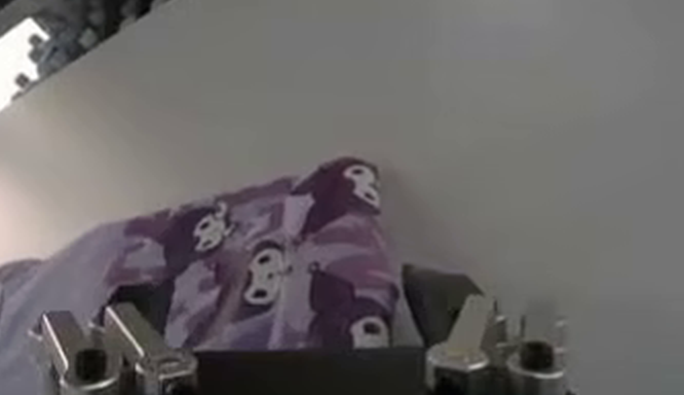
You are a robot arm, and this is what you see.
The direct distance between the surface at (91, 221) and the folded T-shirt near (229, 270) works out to 7 in.
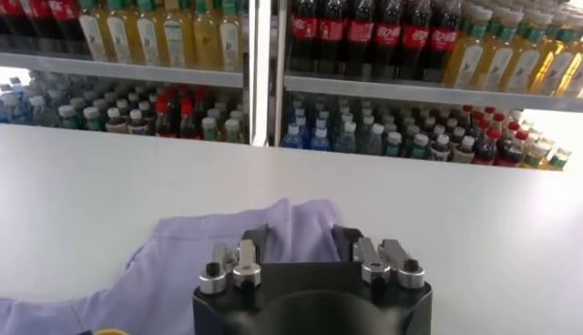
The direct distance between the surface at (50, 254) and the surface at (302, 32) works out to 27 in.
